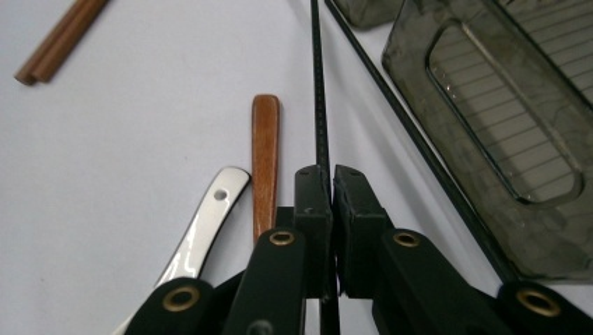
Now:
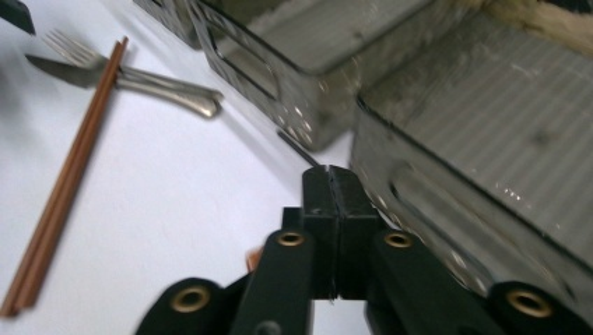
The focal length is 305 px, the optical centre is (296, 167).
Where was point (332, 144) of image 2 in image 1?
[376, 27]
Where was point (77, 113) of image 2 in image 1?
out of view
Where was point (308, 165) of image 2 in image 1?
[345, 38]
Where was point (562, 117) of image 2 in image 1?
out of view
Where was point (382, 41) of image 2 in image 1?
out of view
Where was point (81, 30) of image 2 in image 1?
out of view
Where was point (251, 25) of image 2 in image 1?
out of view
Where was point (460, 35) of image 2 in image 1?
out of view
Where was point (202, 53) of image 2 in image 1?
out of view
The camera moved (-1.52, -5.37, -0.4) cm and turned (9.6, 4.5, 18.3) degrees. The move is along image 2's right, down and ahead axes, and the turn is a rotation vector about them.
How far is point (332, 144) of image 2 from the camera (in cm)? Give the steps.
Match in image 1: (376, 27)
Lens distortion: small
Corrected for the turn = (376, 27) rotated by (-9.6, -4.5, -18.3) degrees = (311, 73)
Parallax in y = 73 - 144 = -71 px
Pixels from centre = 73 - 167 = -94 px
Depth = (focal length * move down - pixels from centre * move ahead) / parallax = (305 * (-5.37) - (-94) * (-0.4)) / (-71) = (-1637.85 - 37.6) / (-71) = -1675.45 / (-71) = 23.6 cm
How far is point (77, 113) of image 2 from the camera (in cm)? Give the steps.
Match in image 1: out of view, so can't triangulate
Depth by eye: about 26.9 cm
